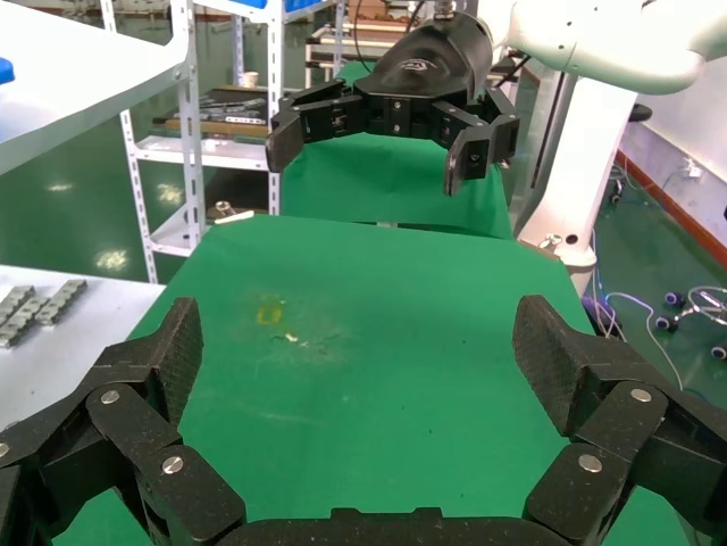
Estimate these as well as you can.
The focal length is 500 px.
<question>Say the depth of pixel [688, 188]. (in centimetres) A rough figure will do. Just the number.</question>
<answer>296</answer>
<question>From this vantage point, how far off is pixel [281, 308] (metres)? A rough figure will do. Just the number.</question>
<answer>0.66</answer>
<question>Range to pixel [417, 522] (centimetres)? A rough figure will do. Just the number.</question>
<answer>7</answer>
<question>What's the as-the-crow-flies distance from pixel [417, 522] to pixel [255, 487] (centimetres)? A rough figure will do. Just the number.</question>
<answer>41</answer>
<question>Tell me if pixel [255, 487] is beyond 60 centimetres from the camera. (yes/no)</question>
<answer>No</answer>
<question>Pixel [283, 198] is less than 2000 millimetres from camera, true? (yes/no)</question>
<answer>Yes</answer>
